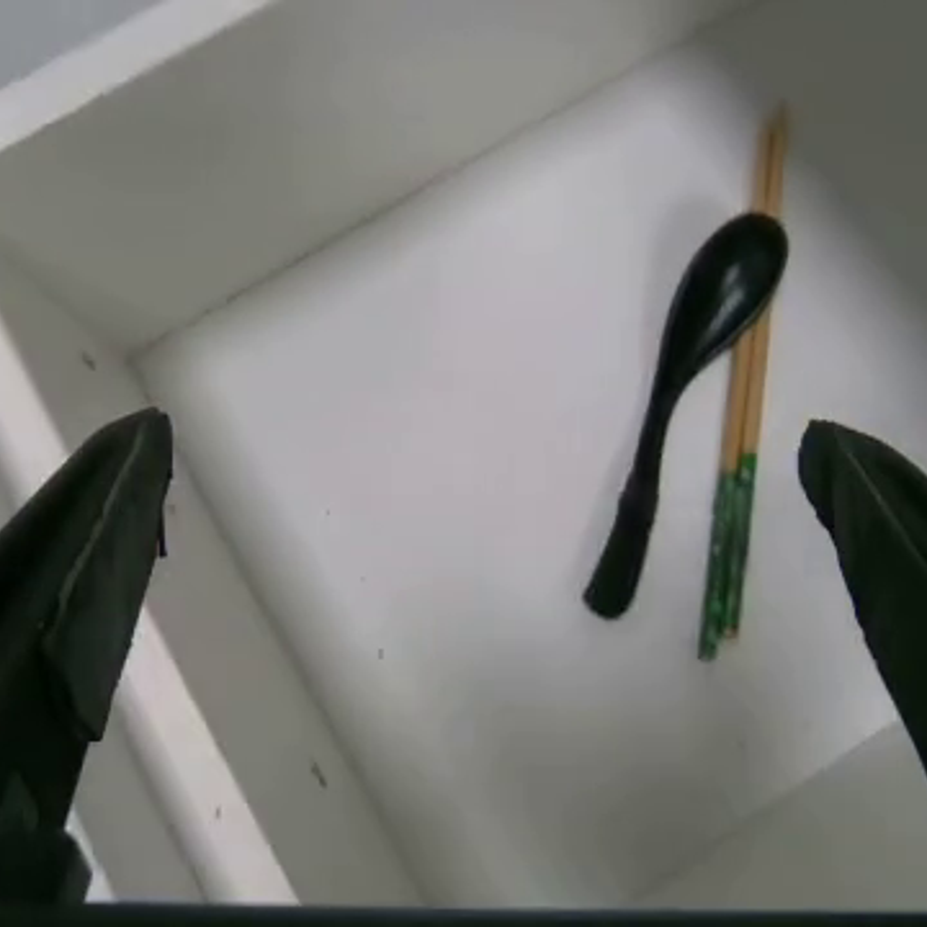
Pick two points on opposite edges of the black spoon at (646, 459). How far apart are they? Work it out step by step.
Actual size ≈ 16.7 cm
Opposite edges: (585, 593), (760, 215)
Size in the image = √((760 - 585)² + (593 - 215)²) = 417 px
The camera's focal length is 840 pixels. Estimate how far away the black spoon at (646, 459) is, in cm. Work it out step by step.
Distance from the camera = focal length × actual size / size in the image = 840 × 16.7 / 417 = 33.6 cm
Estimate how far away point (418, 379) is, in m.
0.375
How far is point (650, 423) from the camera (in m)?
0.351
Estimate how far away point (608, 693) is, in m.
0.339
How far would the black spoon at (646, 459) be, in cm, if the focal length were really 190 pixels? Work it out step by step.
Distance from the camera = focal length × actual size / size in the image = 190 × 16.7 / 417 = 7.6 cm
